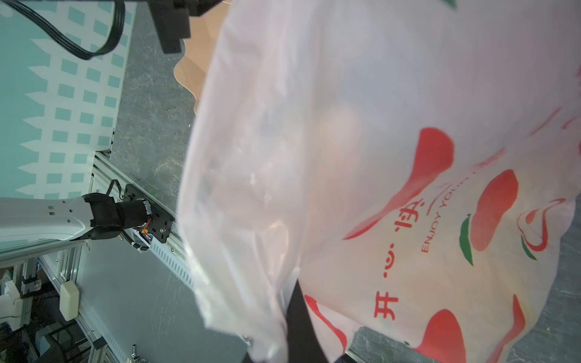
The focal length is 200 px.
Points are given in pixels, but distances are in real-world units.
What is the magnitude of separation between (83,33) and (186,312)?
2.388 feet

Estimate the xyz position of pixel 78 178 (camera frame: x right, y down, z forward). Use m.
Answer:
(-0.659, 0.012, 0.643)

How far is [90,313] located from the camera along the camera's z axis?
68.6cm

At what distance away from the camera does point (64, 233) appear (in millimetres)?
361

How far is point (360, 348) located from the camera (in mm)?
314

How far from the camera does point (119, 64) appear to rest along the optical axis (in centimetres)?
62.7

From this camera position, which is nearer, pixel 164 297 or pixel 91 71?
pixel 164 297

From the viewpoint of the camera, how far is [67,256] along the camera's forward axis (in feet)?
2.462

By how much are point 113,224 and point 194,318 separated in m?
0.268

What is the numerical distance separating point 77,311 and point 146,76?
2.675 ft

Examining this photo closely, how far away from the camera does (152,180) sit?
0.529 m

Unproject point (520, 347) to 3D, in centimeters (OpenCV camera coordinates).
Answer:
(27.1, 18.9, 23.6)

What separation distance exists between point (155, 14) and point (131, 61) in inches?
25.95

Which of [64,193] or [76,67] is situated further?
[64,193]

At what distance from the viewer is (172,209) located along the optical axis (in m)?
0.497

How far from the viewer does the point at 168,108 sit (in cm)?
49.7

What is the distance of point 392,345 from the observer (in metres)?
0.295

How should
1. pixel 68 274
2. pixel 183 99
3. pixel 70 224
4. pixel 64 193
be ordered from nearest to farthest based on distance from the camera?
1. pixel 70 224
2. pixel 183 99
3. pixel 64 193
4. pixel 68 274

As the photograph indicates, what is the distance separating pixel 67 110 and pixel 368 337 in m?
0.879

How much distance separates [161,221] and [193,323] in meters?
0.237

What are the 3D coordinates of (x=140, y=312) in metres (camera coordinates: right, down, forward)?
(-0.403, 0.357, 0.561)

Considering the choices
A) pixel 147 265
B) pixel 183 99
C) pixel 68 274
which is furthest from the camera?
pixel 68 274

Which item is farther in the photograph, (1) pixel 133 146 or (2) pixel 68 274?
(2) pixel 68 274
